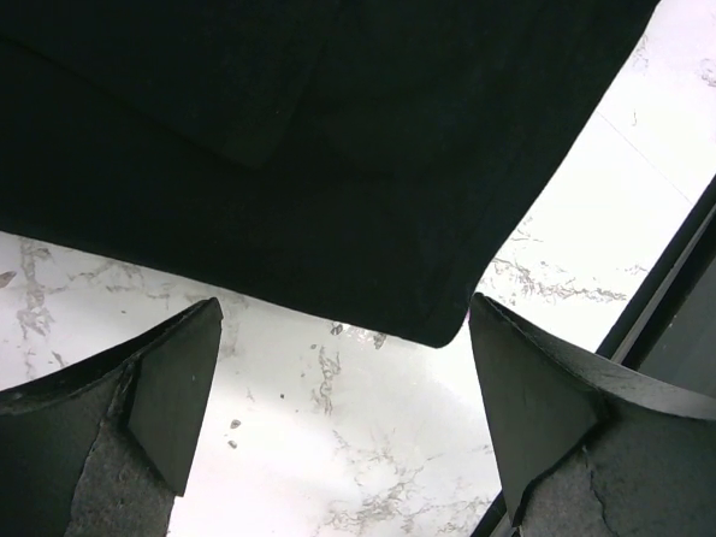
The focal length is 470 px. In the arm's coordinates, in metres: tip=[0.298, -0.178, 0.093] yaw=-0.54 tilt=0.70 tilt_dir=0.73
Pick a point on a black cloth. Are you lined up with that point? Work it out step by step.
Black cloth: at (315, 136)
Where the gripper would land if lowered vertically: (305, 254)
Gap right in the picture ≈ 0.006 m
Gap up in the picture ≈ 0.054 m
Picture right, in the arm's axes = (cos(yaw), sin(yaw)) = (cos(-0.54), sin(-0.54)) = (0.858, -0.514)
Picture up, in the arm's axes = (-sin(yaw), cos(yaw)) = (0.514, 0.858)
Move = gap right × picture right + gap up × picture up = 0.006 × (0.858, -0.514) + 0.054 × (0.514, 0.858) = (0.033, 0.043) m
Target = tip + move = (0.298, -0.178) + (0.033, 0.043) = (0.331, -0.135) m
Length of the move = √(0.033² + 0.043²) = 0.054 m
Lined up (within 0.02 m)? 0.054 ≥ 0.02, so no
